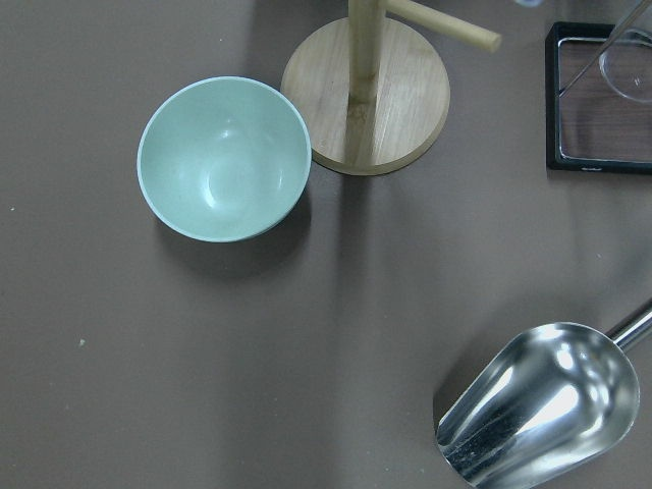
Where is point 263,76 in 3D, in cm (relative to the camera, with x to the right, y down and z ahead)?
(-5.9, -15.4, 43.7)

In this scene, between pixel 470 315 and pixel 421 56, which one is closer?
pixel 470 315

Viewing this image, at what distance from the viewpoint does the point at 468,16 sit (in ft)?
1.446

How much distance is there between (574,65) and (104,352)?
18.85 inches

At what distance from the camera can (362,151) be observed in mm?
408

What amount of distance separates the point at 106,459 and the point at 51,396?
0.230ft

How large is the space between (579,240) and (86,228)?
425 mm

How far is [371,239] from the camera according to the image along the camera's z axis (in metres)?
0.403

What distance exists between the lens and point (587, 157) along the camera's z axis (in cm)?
40.4

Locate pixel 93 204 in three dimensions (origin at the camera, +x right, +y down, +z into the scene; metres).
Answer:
(-0.209, -0.035, 0.420)

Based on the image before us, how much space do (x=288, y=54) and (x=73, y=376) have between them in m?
0.340

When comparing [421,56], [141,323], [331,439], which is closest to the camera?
[331,439]

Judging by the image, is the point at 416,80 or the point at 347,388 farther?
the point at 416,80

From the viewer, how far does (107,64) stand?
1.466ft

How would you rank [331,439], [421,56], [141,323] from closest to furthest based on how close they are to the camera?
[331,439]
[141,323]
[421,56]

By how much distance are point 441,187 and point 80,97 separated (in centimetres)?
34.4

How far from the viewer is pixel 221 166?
0.411 metres

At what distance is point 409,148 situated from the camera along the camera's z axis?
0.407 meters

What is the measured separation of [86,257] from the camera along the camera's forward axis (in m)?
0.411

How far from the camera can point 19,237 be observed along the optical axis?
417 millimetres

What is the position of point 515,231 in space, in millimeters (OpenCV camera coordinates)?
(160, -9, 399)

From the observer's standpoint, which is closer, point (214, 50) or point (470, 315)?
point (470, 315)

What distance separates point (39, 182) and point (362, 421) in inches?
13.89
